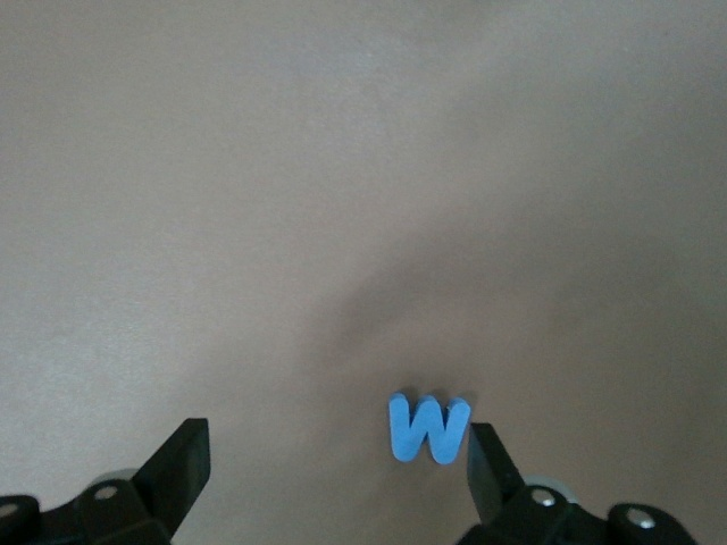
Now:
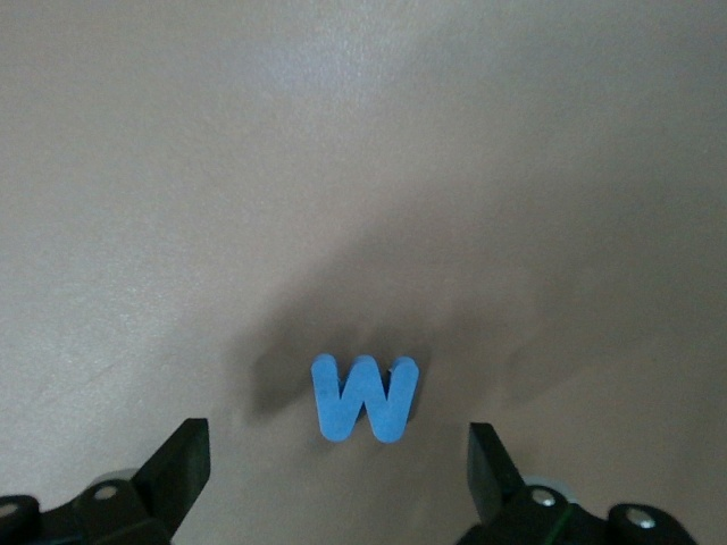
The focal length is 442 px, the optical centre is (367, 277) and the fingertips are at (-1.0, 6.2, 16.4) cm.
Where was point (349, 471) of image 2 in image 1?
[411, 486]
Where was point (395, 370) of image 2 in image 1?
[452, 408]
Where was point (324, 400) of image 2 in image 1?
[397, 429]
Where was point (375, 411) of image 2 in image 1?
[435, 439]
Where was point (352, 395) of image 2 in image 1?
[419, 426]
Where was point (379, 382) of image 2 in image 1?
[440, 416]
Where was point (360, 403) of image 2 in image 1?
[424, 432]
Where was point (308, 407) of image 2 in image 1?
[384, 434]
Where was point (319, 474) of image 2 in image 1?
[388, 488]
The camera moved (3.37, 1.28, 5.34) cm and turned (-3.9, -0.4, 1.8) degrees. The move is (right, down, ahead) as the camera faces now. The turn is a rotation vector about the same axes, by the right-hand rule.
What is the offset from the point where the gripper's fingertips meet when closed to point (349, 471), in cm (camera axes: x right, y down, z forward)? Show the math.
Same point in image 1: (411, 486)
Lens distortion: small
With the camera's turn undone = (411, 486) rotated by (3.9, 0.4, -1.8) degrees = (419, 449)
Disparity in x = 419 - 349 = 70 px
Pixels from centre = 419 - 367 = 52 px
Depth = (focal length * move right - pixels from centre * move ahead) / disparity = (442 * 3.37 - 52 * 5.34) / 70 = (1489.54 - 277.68) / 70 = 1211.86 / 70 = 17.3 cm
Right of the camera = (x - centre x) * depth / focal length = (349 - 367) * 17.3 / 442 = -0.7 cm
Down from the camera = (y - centre y) * depth / focal length = (471 - 277) * 17.3 / 442 = 7.6 cm
Offset = (right, down, depth) - fingertips = (-0.7, 7.6, 17.3) - (-1.0, 6.2, 16.4) = (0.3, 1.4, 0.9) cm
Between the fingers? maybe
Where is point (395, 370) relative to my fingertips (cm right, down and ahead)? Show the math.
Same point in image 1: (452, 408)
Lens distortion: small
With the camera's turn undone = (452, 408) rotated by (3.9, 0.4, -1.8) degrees = (457, 373)
Disparity in x = 457 - 395 = 62 px
Pixels from centre = 457 - 367 = 90 px
Depth = (focal length * move right - pixels from centre * move ahead) / disparity = (442 * 3.37 - 90 * 5.34) / 62 = (1489.54 - 480.6) / 62 = 1008.94 / 62 = 16.3 cm
Right of the camera = (x - centre x) * depth / focal length = (395 - 367) * 16.3 / 442 = 1.0 cm
Down from the camera = (y - centre y) * depth / focal length = (370 - 277) * 16.3 / 442 = 3.4 cm
Offset = (right, down, depth) - fingertips = (1.0, 3.4, 16.3) - (-1.0, 6.2, 16.4) = (2.0, -2.8, -0.1) cm
Between the fingers? no
